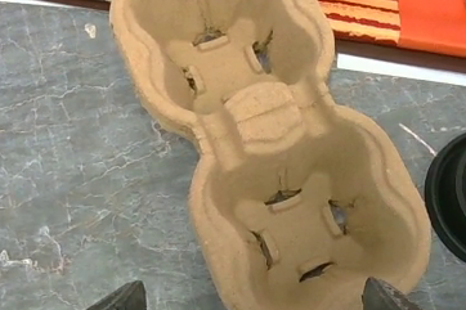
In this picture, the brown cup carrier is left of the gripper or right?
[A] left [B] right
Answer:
B
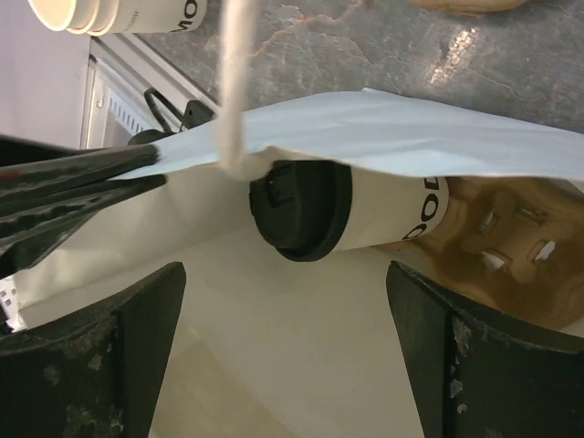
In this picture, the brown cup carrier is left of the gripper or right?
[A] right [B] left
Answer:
A
